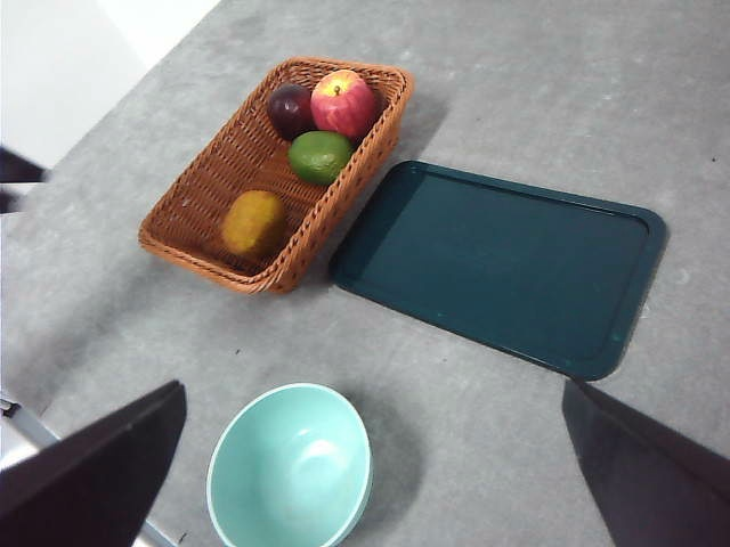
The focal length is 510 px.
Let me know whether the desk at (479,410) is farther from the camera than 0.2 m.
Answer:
yes
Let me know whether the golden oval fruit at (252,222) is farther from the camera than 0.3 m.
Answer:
yes
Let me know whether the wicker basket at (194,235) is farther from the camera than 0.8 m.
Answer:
no
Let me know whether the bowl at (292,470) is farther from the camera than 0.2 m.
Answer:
yes
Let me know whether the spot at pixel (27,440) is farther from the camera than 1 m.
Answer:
no
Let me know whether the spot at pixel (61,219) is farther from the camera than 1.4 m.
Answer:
no
